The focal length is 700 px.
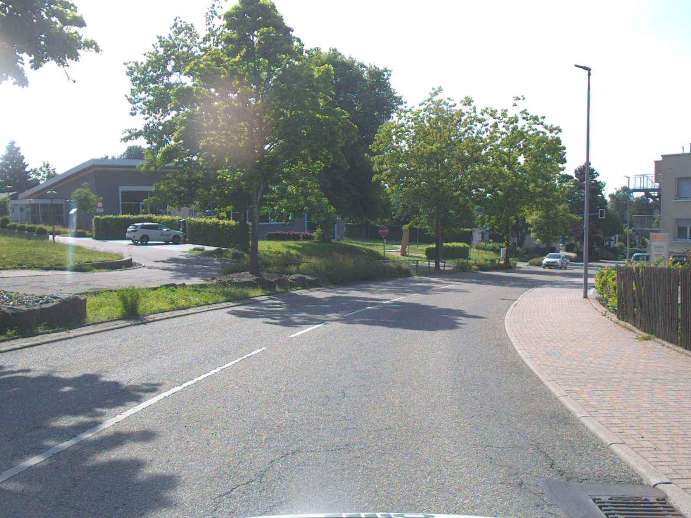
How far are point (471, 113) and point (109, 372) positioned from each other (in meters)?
40.0

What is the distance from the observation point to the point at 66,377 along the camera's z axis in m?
8.66

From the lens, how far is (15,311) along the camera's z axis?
1190 cm

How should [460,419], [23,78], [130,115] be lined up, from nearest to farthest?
[460,419], [23,78], [130,115]

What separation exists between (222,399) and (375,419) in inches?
70.5

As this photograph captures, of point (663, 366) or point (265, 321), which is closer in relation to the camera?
point (663, 366)

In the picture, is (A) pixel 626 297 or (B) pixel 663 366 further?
(A) pixel 626 297

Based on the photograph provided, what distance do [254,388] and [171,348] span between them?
12.3ft

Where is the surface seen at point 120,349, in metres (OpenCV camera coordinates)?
(-3.61, 1.38, 11.18)

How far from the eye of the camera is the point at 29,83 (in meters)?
12.2

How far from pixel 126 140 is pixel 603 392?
39670mm

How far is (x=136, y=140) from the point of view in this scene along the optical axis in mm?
42841

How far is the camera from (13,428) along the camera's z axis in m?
5.94

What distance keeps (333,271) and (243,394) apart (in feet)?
72.9

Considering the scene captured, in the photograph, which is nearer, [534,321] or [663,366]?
[663,366]

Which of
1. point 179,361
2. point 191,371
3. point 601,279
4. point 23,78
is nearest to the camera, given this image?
point 191,371

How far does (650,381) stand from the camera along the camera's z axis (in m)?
8.52

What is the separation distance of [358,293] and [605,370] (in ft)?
54.5

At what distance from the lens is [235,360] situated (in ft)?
33.5

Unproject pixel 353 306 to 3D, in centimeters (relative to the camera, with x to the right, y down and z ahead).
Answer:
(24, 132, 2031)

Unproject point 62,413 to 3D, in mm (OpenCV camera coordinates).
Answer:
(-2694, 1407, 6638)

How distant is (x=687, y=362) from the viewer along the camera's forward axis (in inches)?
389

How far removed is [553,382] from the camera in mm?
8614
